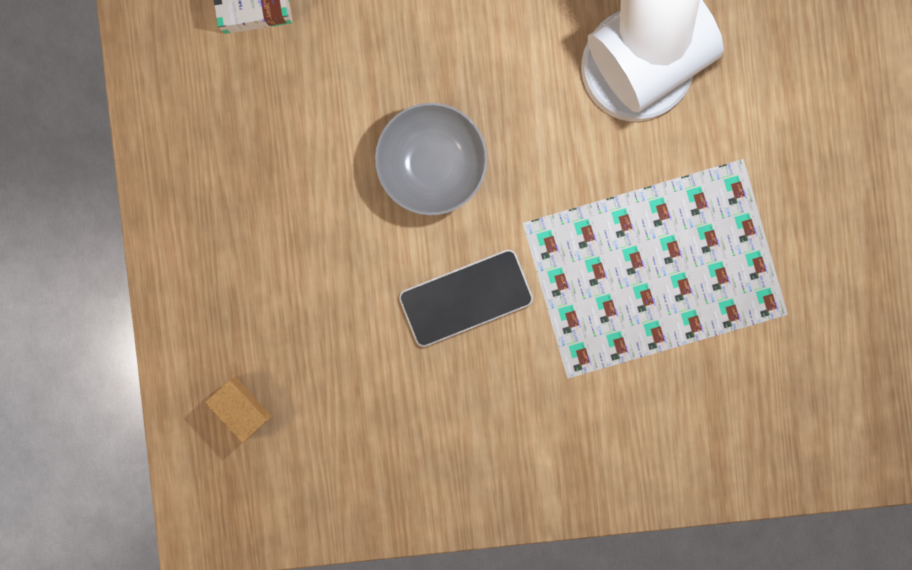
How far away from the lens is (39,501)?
7.404ft

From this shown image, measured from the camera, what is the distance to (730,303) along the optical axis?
131.3 cm

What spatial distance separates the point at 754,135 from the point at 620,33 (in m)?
0.28

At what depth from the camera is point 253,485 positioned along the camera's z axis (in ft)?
4.33

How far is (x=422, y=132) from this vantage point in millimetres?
1301

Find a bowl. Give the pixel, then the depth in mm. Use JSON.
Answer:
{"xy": [431, 159], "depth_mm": 1306}

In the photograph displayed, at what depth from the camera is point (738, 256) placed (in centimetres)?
131.2

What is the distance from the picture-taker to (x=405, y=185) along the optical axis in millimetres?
1299

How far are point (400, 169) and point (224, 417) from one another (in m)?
0.39

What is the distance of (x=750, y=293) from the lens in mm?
1313

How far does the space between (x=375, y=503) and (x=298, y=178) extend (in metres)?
0.43

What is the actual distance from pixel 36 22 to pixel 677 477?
68.15 inches

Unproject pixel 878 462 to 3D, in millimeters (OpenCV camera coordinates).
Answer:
(550, 231, 1318)

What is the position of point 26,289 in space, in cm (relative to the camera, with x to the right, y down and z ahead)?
(-95.3, 1.0, 224.7)

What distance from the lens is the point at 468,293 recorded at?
51.39 inches
